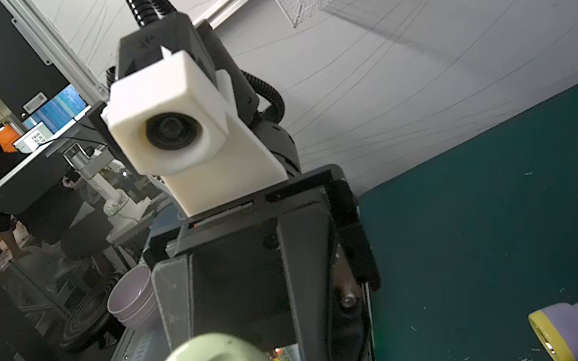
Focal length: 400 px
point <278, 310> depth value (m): 0.173
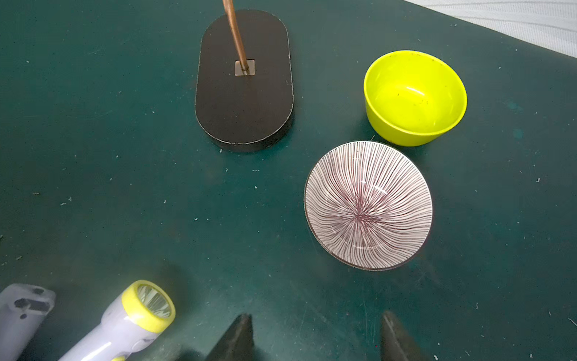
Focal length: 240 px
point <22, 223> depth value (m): 0.290
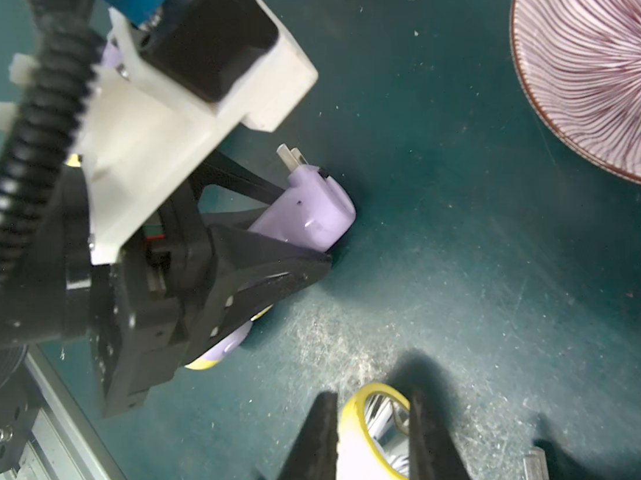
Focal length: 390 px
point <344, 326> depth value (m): 0.223
